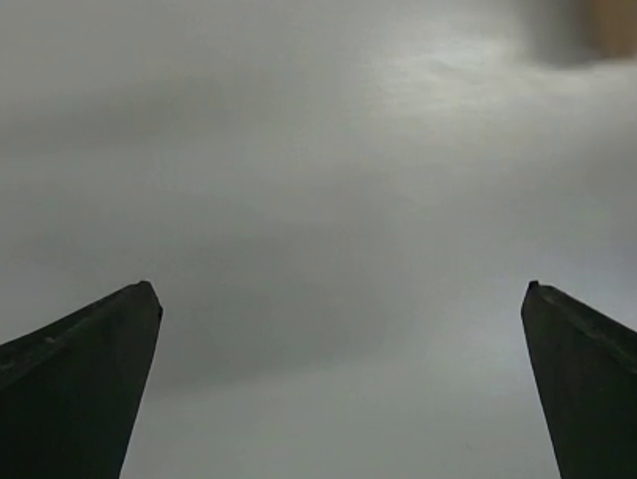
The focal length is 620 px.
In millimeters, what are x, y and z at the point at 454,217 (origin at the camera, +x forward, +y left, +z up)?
(290, -65, 11)

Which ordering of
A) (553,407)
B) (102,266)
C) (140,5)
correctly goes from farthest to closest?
(102,266) > (140,5) > (553,407)

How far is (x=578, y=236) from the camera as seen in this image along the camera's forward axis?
29.2 cm

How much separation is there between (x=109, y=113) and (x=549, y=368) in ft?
0.729

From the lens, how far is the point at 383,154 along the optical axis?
283 millimetres

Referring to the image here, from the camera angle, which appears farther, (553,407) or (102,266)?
(102,266)

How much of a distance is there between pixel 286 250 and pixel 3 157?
132 mm

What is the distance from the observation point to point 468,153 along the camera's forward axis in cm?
28.3

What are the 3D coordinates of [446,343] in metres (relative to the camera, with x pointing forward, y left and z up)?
(0.303, -0.064, -0.051)

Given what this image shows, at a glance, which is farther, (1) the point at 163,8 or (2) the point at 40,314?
(2) the point at 40,314

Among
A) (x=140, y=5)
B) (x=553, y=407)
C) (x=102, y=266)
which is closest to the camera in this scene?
(x=553, y=407)

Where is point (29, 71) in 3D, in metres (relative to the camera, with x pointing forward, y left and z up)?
(0.274, 0.125, 0.073)

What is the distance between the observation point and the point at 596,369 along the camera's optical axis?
0.333 feet

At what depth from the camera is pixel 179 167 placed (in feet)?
0.929

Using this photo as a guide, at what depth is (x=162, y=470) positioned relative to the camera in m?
0.315

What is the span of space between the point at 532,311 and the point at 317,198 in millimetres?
158

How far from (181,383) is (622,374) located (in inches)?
9.72

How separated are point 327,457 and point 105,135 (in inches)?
7.42

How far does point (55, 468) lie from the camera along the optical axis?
10.7 cm

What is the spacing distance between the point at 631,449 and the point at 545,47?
0.227 meters

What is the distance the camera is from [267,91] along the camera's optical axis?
27.7cm

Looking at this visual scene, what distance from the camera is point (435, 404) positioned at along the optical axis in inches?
12.18

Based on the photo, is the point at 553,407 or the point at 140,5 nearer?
the point at 553,407
